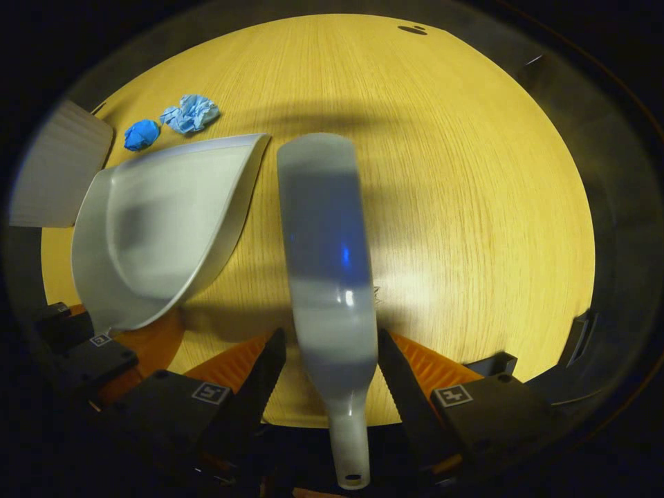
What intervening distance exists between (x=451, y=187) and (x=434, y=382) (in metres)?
0.14

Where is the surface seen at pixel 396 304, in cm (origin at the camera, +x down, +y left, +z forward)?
(4.2, -4.3, 13.8)

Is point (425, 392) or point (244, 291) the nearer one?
point (425, 392)

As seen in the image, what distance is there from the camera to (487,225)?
0.14 metres

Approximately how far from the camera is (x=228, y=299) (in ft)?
0.47

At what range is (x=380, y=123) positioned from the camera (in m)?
0.14

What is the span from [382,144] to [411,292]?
0.388ft

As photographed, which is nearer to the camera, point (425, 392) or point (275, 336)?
point (425, 392)

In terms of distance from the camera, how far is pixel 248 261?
142 millimetres

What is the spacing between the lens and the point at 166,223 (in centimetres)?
14.6

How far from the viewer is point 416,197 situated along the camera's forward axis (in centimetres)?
13.8

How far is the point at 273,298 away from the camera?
0.463 ft

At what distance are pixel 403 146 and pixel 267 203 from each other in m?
0.11

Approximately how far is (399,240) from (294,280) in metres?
0.07

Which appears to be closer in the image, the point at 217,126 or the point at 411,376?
the point at 411,376

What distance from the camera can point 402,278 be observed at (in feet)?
0.45

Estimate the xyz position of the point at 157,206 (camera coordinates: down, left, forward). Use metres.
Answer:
(-0.044, 0.153, 0.146)

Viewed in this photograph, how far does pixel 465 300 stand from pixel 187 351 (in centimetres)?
23.0

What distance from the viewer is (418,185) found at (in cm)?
13.8

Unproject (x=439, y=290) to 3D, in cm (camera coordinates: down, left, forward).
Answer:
(3.2, -7.4, 13.7)
